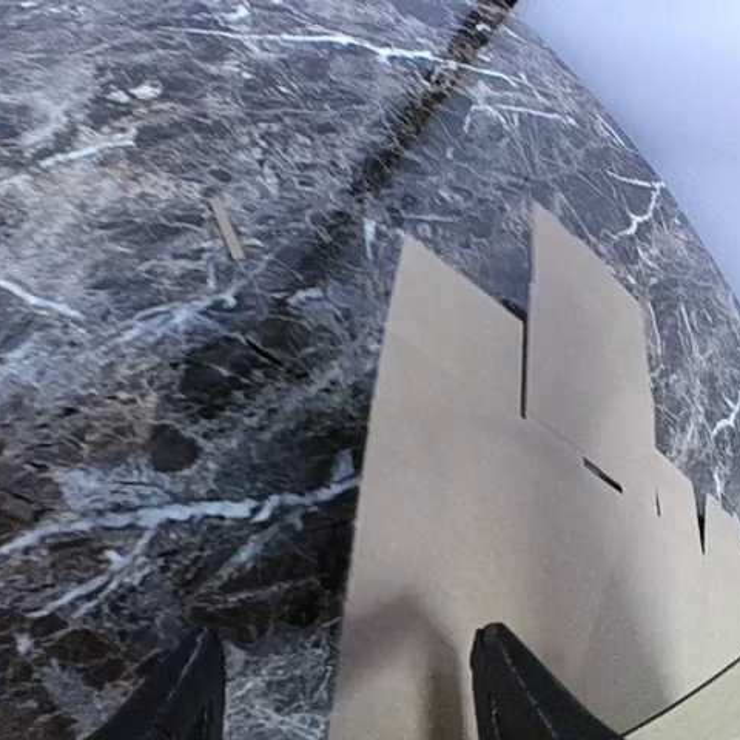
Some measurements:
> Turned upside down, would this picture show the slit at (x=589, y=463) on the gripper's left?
yes
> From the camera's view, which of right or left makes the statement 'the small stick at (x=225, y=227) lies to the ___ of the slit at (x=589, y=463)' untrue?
right
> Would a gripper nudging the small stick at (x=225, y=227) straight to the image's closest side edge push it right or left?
left
